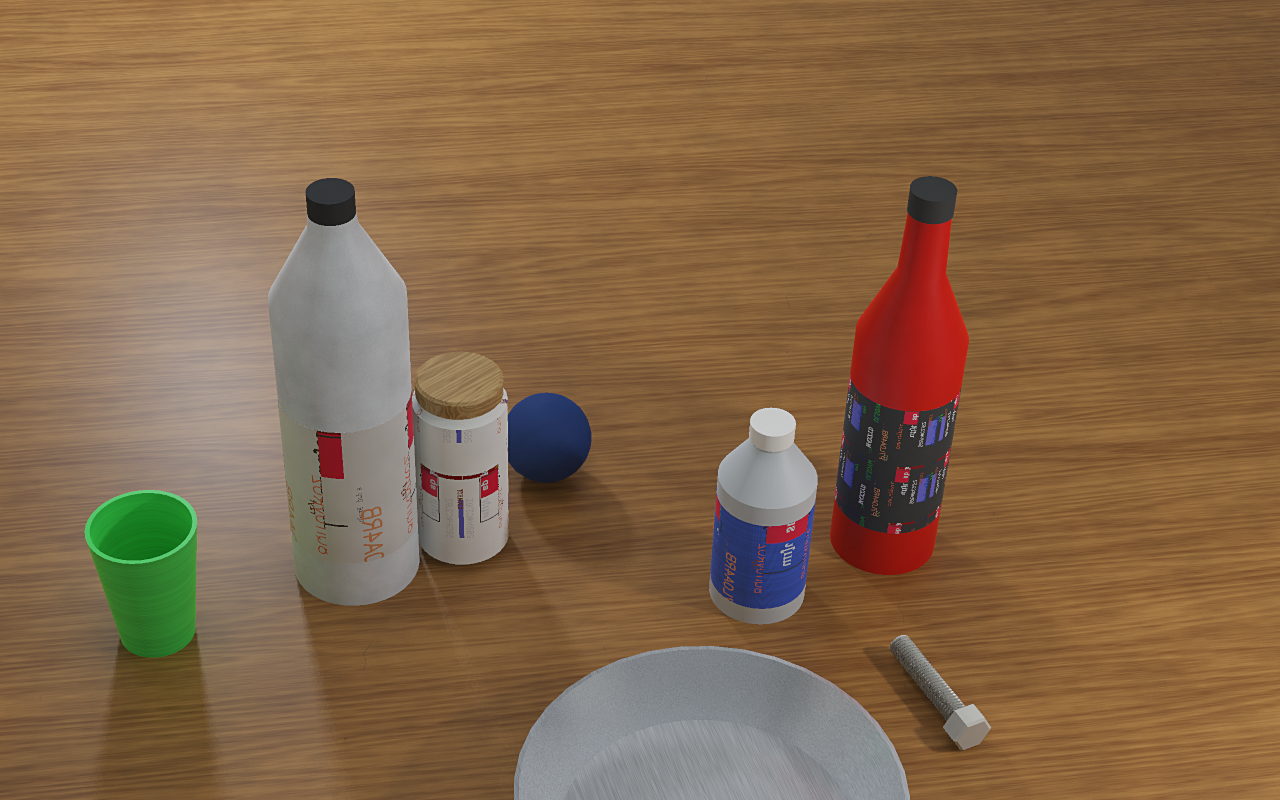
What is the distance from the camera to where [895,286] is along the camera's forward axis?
1.32 meters

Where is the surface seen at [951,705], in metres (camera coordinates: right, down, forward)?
(0.203, 0.199, 1.316)

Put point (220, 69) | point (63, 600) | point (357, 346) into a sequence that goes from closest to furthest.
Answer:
point (357, 346), point (63, 600), point (220, 69)

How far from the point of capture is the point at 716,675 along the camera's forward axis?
4.312 feet

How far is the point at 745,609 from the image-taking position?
4.555ft

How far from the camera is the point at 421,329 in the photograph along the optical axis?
1.65 meters

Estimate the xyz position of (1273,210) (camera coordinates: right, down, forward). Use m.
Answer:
(0.576, -0.172, 1.833)

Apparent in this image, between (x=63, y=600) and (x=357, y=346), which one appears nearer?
(x=357, y=346)

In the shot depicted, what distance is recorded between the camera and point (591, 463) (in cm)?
152.3

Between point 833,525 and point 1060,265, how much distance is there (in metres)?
0.43

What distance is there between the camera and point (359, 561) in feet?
4.50

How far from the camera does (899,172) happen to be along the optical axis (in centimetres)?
186.3

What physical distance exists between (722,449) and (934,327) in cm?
27.3

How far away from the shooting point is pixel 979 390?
63.38 inches

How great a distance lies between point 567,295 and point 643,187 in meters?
0.18

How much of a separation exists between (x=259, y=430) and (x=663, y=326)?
0.34 meters

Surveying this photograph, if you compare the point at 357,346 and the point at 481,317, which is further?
the point at 481,317
